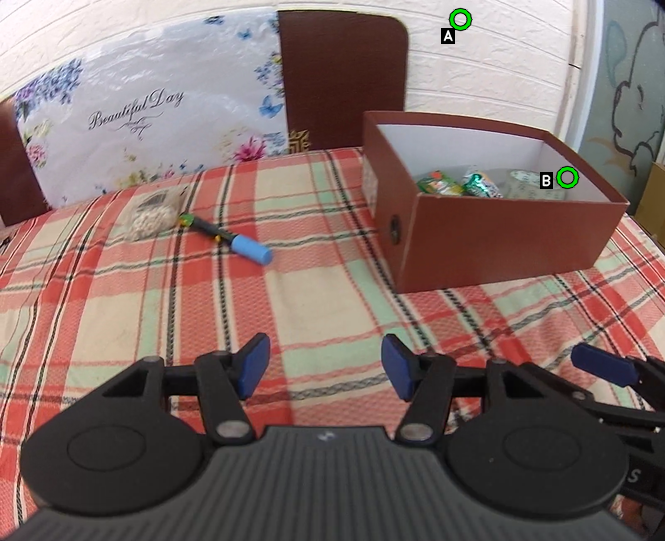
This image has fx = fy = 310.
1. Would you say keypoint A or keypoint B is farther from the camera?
keypoint A
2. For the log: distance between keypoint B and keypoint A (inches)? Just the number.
13.3
